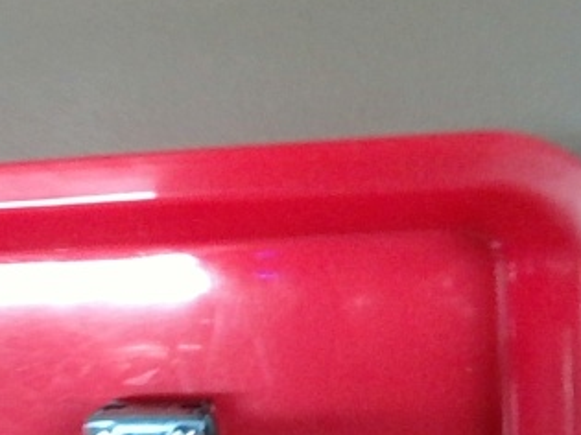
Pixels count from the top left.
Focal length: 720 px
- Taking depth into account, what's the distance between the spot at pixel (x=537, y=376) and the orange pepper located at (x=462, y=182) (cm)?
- This image doesn't seem to have an orange pepper in it.
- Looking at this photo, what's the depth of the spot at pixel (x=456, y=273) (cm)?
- 21.4 cm
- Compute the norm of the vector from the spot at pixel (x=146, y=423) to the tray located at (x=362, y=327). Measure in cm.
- 6.9 cm
